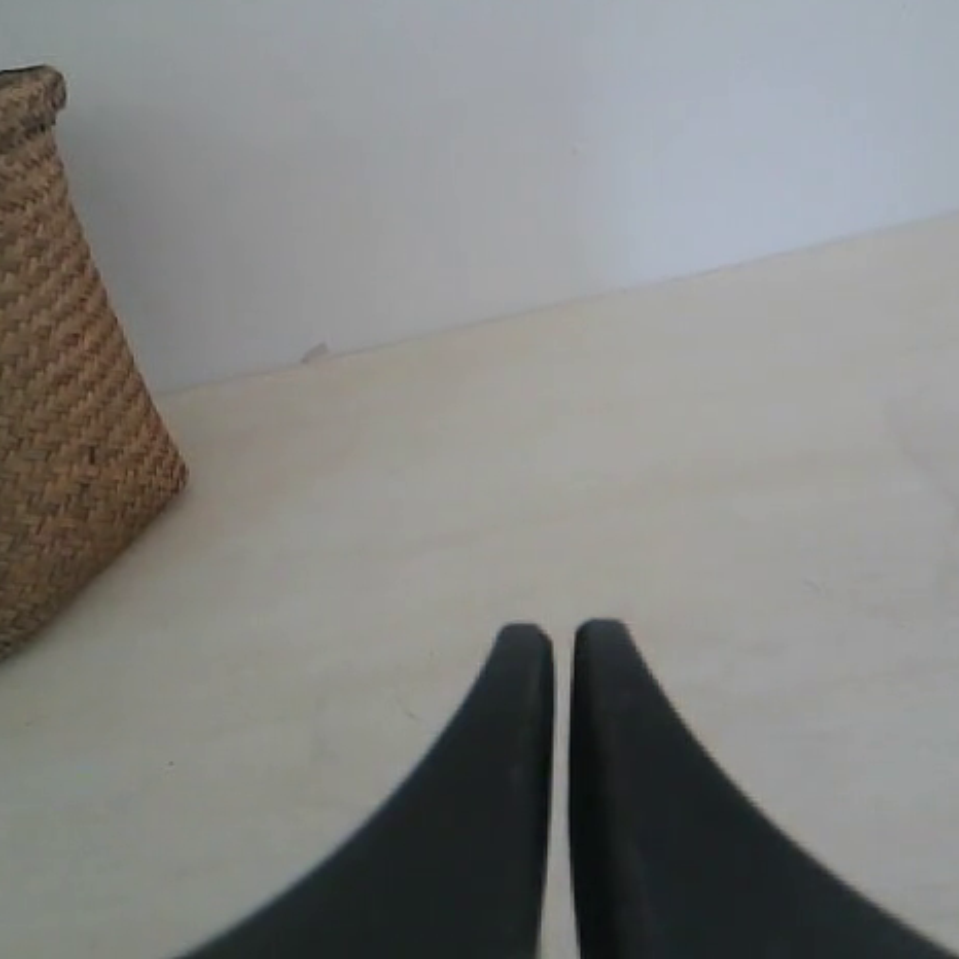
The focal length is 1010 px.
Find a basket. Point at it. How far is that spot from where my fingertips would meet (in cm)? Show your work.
Where the fingertips would meet: at (560, 691), depth ≈ 12.0 cm
Basket: at (13, 363), depth ≈ 47.4 cm
Ahead = object depth - fingertip depth = 47.4 - 12.0 = 35.4 cm
Right of the fingertips ≈ -25.5 cm
Down from the fingertips ≈ -5.9 cm
Total distance = √(ahead² + right² + down²) = √(35.4² + (-25.5)² + (-5.9)²) = 44.0 cm
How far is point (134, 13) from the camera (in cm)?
60.1
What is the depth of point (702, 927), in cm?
6.2
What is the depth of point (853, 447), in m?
0.482
